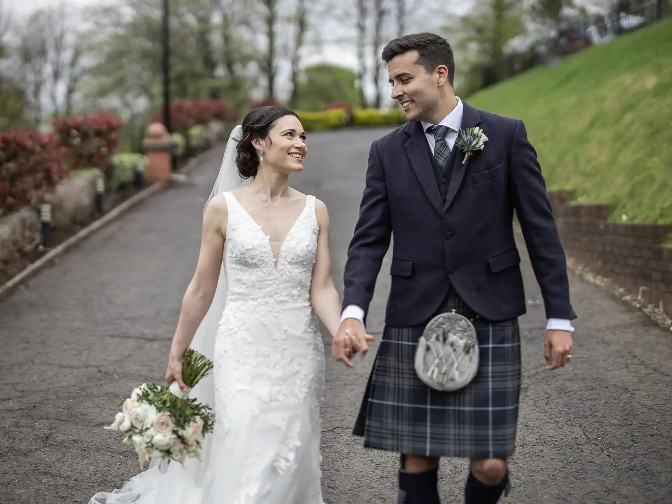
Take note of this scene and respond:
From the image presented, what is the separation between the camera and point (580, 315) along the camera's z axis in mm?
8530

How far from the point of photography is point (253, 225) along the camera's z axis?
4.19 m

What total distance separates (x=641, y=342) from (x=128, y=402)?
531 centimetres

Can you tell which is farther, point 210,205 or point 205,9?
point 205,9

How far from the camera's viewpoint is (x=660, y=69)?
13800 mm

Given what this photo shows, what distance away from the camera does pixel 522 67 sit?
3106cm

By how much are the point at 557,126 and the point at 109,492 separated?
12.2m

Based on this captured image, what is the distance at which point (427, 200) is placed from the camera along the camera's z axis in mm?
3445

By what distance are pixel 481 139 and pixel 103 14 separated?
3991 cm

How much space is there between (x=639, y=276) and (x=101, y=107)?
119 feet

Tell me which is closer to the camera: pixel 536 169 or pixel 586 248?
pixel 536 169

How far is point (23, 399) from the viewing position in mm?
6493

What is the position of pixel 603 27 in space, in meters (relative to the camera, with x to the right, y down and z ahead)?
(8.05, -6.76, 24.84)

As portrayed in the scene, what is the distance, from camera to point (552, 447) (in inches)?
207

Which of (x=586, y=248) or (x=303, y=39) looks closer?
(x=586, y=248)

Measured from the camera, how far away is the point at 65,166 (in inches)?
531

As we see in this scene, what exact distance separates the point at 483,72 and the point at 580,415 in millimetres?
30347

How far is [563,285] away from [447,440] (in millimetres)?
793

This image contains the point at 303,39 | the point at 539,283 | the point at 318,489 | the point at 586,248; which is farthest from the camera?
the point at 303,39

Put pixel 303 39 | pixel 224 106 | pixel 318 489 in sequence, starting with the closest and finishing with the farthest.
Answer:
pixel 318 489
pixel 224 106
pixel 303 39

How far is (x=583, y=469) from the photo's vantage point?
4.89 m

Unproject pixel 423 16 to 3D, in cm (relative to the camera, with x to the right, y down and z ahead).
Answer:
(528, -1421, 4975)

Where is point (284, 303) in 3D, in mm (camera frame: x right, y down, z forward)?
(-257, 259, 4135)
